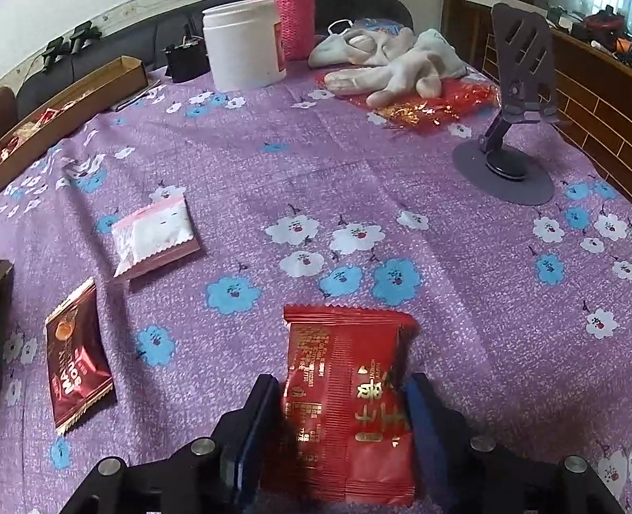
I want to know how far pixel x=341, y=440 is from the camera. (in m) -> It's about 0.09 m away.
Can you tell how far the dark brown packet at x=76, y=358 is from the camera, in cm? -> 12 cm or so.
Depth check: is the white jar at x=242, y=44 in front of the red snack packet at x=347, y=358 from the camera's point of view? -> No.
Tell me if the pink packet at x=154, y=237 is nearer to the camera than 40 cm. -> Yes.
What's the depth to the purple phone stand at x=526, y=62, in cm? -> The camera is 15 cm from the purple phone stand at x=526, y=62.
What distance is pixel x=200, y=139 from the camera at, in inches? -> 10 in.
